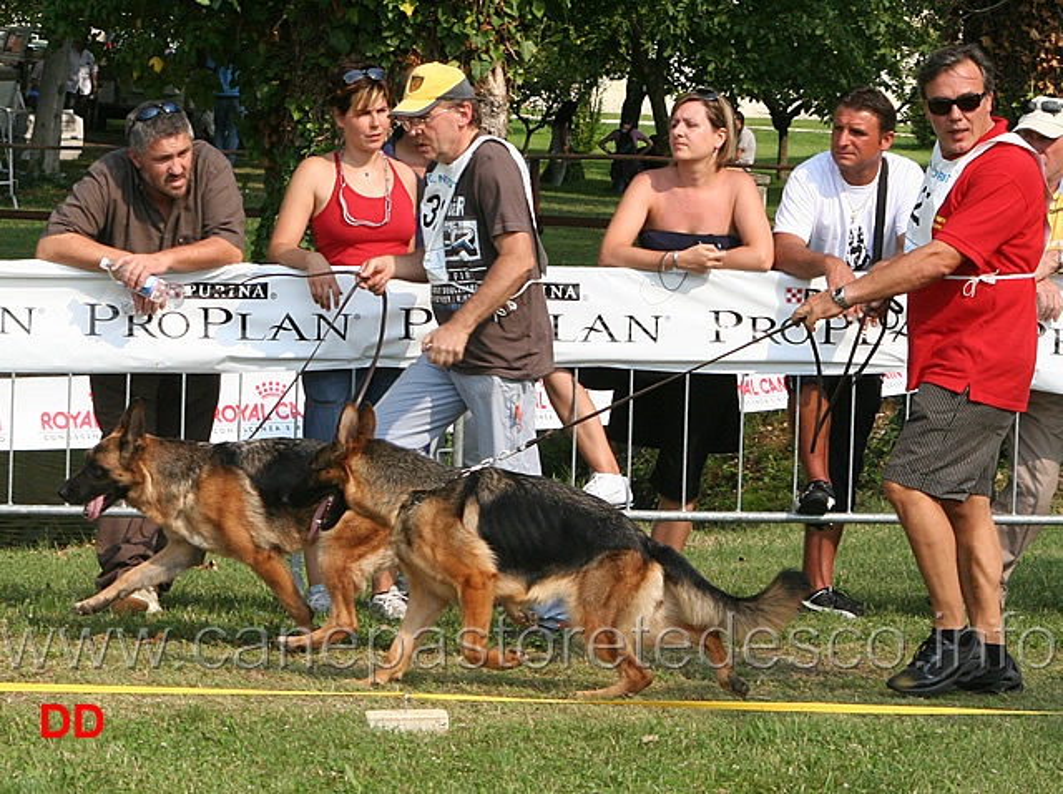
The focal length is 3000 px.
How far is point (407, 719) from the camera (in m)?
9.79
